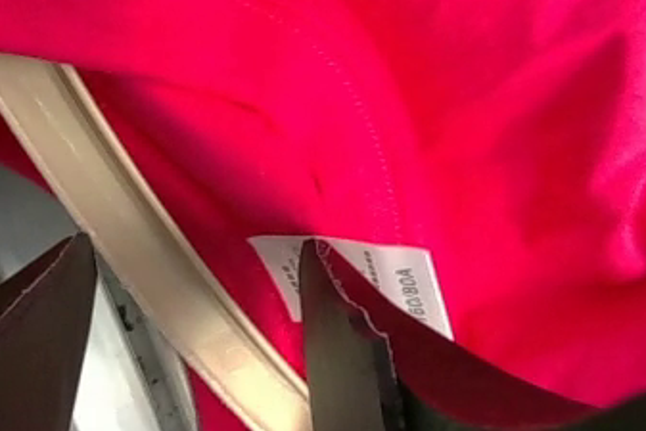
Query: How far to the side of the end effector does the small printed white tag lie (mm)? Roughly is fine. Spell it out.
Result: Forty millimetres to the right.
